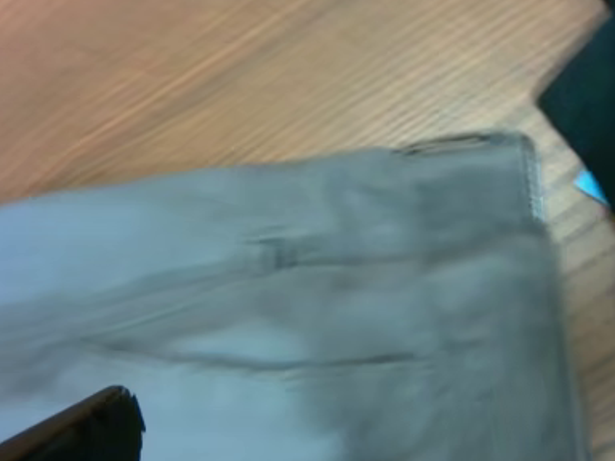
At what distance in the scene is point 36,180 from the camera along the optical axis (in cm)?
29.3

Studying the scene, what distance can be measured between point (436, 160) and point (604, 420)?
0.12 metres

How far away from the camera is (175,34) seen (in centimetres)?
26.6

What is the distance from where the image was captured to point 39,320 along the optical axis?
282 millimetres

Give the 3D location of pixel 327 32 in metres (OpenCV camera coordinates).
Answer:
(0.009, -0.088, 0.231)

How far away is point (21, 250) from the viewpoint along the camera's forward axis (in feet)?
0.96

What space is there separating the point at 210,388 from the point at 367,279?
0.285 feet

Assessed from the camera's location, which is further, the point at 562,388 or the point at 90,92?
the point at 90,92

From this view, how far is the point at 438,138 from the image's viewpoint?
0.21m

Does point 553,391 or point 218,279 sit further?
point 218,279

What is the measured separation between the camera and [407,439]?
0.20 m

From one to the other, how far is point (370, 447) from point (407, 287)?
65mm

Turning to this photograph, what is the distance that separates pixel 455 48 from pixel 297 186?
0.290 feet

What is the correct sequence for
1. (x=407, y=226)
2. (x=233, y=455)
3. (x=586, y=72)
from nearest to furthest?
(x=586, y=72) → (x=407, y=226) → (x=233, y=455)

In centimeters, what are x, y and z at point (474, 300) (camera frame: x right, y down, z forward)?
(6.5, 2.7, 19.4)

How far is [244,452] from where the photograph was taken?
228mm

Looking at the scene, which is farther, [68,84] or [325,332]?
[68,84]

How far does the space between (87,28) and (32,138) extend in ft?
0.21

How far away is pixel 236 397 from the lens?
232mm

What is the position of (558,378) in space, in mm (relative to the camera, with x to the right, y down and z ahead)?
(91, 54, 179)

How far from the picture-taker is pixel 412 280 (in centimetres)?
20.5

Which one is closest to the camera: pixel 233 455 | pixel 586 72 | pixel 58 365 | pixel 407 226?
pixel 586 72

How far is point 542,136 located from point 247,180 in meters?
0.13
